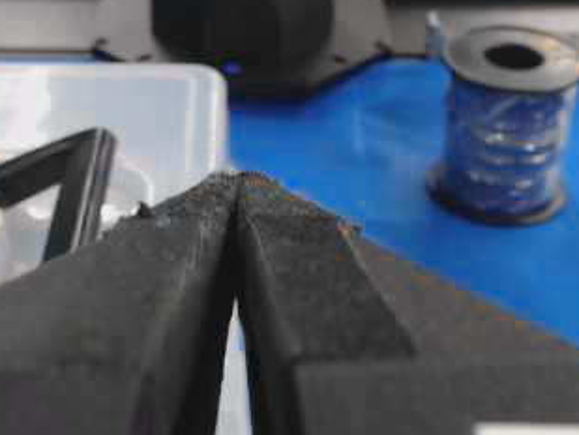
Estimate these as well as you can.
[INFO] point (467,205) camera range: 65.5 centimeters
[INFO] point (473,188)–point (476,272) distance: 5.7 centimeters
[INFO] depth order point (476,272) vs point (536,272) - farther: Point (476,272)
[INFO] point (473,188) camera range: 64.7 centimeters
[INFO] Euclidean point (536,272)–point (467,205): 52.1 centimeters
